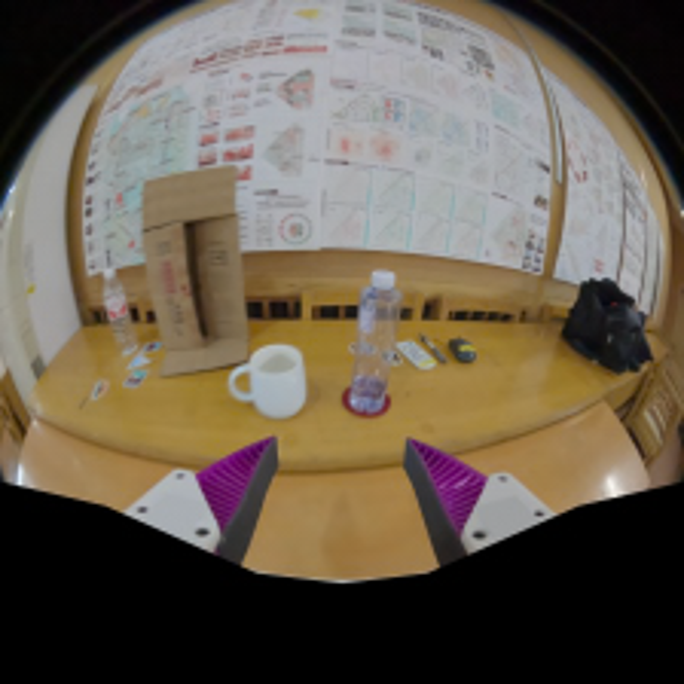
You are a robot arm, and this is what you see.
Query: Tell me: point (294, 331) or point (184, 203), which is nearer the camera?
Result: point (184, 203)
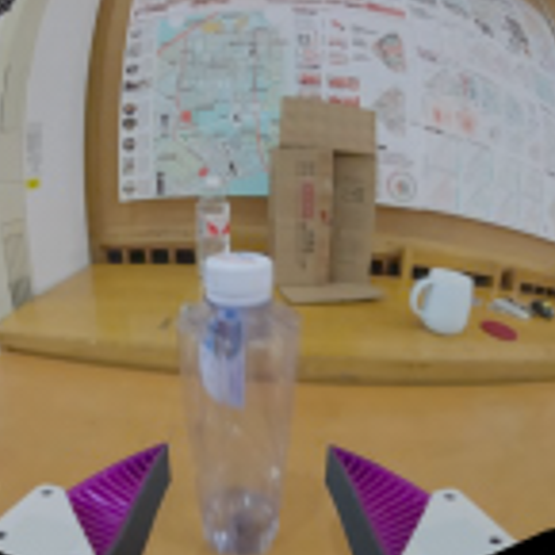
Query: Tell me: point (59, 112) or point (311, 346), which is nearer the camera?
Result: point (311, 346)
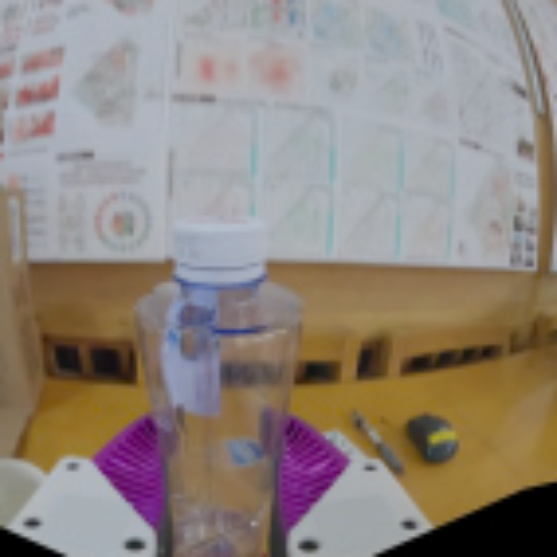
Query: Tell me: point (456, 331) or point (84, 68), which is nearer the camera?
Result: point (84, 68)
